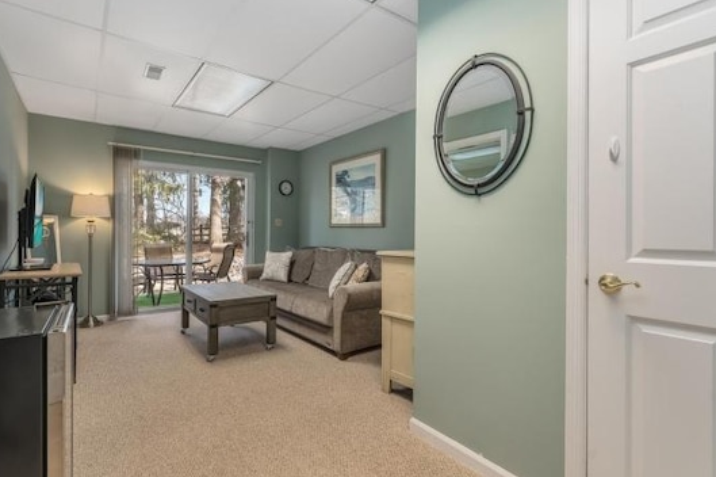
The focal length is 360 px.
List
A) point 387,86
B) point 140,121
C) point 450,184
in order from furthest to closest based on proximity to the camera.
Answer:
point 140,121
point 387,86
point 450,184

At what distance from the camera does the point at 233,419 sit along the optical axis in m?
2.10

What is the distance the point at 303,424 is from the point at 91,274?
368 centimetres

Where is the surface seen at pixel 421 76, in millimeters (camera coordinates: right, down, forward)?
(341, -889, 2061)

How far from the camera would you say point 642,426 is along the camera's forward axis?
4.22ft

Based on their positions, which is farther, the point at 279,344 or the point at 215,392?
the point at 279,344

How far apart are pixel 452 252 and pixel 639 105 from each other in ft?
2.98

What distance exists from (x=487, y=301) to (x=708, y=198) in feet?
2.69

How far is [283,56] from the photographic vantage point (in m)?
2.71

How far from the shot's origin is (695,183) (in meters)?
1.21

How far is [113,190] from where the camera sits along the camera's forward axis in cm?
437

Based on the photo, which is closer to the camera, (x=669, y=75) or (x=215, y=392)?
(x=669, y=75)

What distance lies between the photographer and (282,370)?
2.88 m

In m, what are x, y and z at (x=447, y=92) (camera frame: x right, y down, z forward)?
(0.45, -0.74, 1.91)

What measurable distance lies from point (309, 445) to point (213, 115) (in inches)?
139

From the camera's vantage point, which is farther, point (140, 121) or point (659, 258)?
point (140, 121)

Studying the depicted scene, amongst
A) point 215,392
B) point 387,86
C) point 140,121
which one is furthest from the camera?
point 140,121

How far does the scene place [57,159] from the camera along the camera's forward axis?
13.2 feet

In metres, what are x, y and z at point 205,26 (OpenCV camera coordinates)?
(-0.99, -1.35, 2.31)

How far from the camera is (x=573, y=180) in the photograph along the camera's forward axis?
144cm

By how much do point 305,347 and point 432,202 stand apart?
2.16 m

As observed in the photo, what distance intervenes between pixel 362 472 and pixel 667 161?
1.72 metres

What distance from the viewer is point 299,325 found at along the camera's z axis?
376 cm
